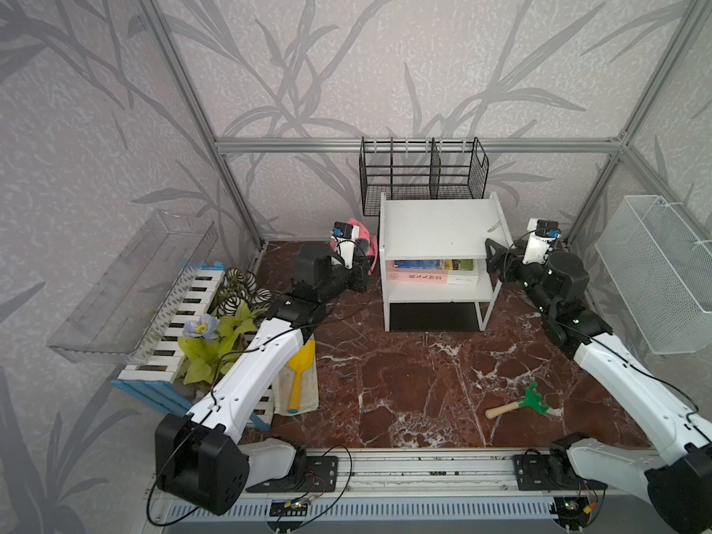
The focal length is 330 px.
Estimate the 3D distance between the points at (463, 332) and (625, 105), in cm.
77.3
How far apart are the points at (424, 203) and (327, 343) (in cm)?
49.6
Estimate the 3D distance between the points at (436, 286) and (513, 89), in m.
0.563
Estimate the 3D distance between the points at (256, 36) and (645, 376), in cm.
102.6
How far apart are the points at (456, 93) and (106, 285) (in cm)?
90.6
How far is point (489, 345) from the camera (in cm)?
96.6
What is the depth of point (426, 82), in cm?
86.0
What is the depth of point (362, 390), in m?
0.877
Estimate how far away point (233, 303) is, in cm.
72.3
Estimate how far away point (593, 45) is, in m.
0.795
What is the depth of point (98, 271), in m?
0.619
